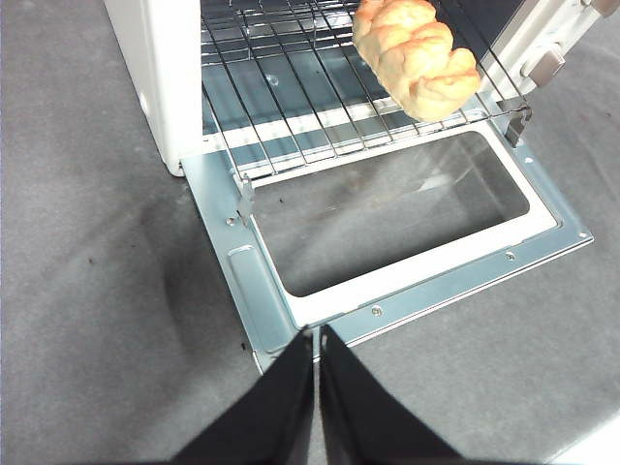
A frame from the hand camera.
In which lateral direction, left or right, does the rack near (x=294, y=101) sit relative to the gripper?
Left, I think.
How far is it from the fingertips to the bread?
About 24.0 centimetres.
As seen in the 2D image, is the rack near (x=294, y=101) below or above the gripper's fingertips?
In the 2D image, the rack near (x=294, y=101) is above the gripper's fingertips.
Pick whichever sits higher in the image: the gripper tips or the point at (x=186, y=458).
The gripper tips are higher in the image.
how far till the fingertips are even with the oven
Approx. 23.9 centimetres.
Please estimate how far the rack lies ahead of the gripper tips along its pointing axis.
Roughly 27.6 centimetres.
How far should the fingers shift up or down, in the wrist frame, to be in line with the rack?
The rack is 4.6 centimetres up.
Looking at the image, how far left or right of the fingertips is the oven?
Maybe 3.3 centimetres right.
